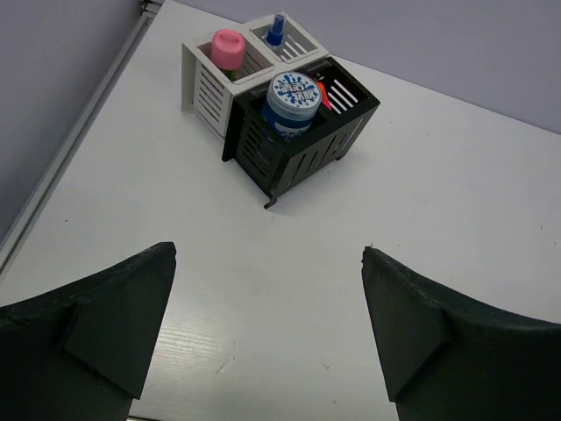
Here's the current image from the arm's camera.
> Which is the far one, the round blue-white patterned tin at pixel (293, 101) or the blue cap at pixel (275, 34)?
blue cap
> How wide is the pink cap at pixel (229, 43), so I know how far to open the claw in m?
0.041
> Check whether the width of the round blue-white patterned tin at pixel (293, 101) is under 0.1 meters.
Yes
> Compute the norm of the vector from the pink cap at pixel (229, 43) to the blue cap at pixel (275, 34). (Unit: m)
0.096
